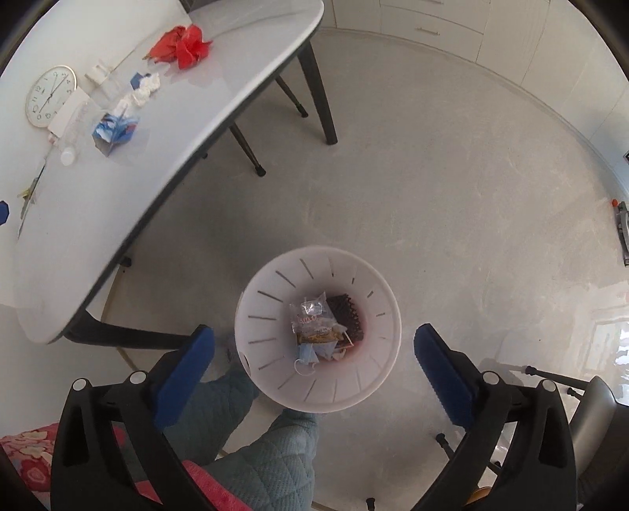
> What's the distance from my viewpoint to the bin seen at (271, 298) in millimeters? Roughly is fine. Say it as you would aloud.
Four hundred thirty-seven millimetres.
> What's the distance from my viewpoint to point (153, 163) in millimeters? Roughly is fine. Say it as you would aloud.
One hundred eighty-five millimetres.
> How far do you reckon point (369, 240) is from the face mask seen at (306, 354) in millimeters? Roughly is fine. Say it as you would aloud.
Five hundred fifty millimetres.
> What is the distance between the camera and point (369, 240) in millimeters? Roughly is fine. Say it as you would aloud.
Eight hundred ninety-nine millimetres.
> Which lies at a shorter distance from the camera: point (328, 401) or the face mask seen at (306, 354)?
Point (328, 401).
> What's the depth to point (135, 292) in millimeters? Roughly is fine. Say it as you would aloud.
One thousand forty-six millimetres.
